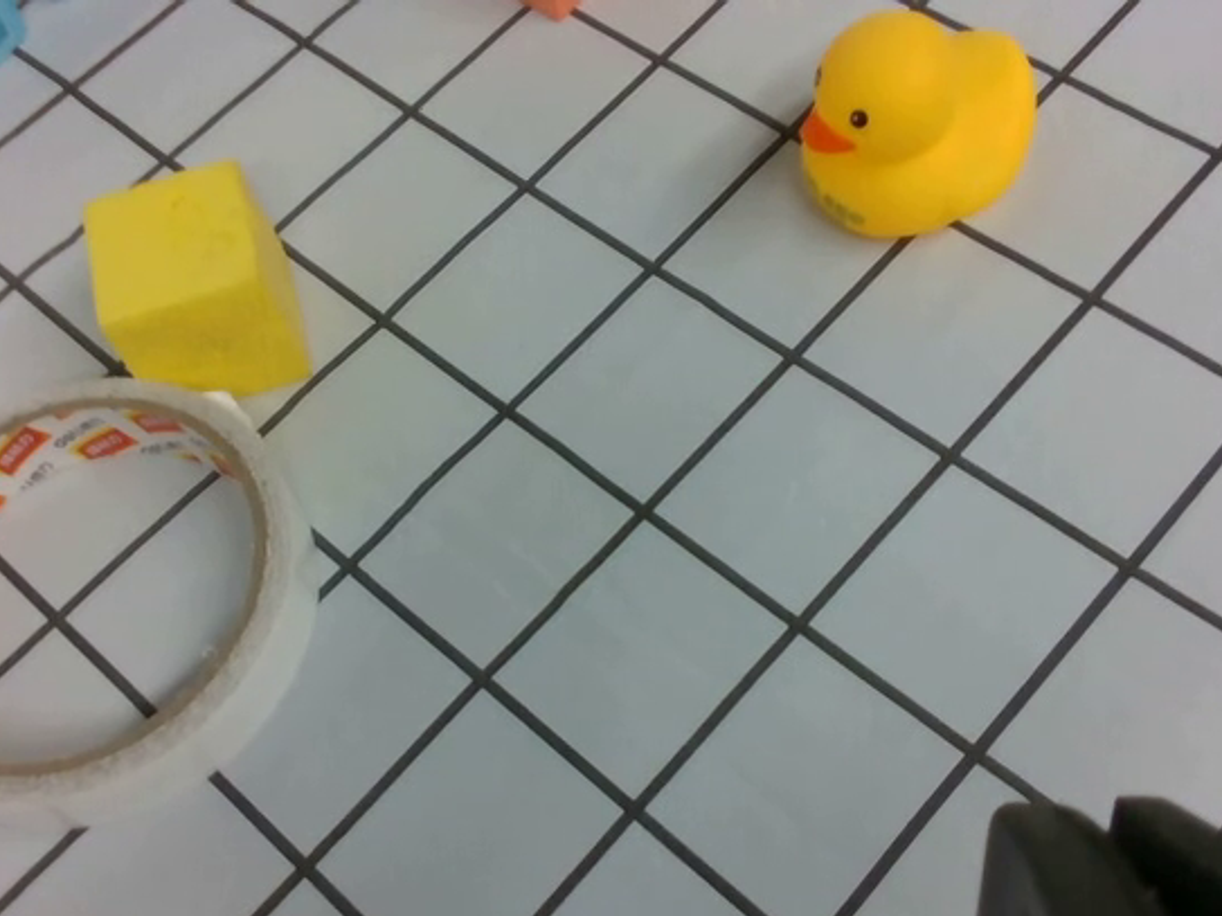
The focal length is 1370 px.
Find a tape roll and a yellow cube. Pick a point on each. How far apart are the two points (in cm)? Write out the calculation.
Tape roll: pixel (111, 417), depth ~ 28.5 cm
Yellow cube: pixel (196, 304), depth ~ 27.2 cm
Gap across the image ~ 3.0 cm
Depth gap = 28.5 - 27.2 = 1.3 cm
Distance = sqrt(gap across the image**2 + depth gap**2) = sqrt(3.0**2 + 1.3**2) = 3.3 cm
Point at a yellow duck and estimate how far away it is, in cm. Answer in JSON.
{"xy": [917, 129], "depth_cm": 27.0}
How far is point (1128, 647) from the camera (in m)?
0.248
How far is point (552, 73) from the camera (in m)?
0.334
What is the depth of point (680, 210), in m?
0.308
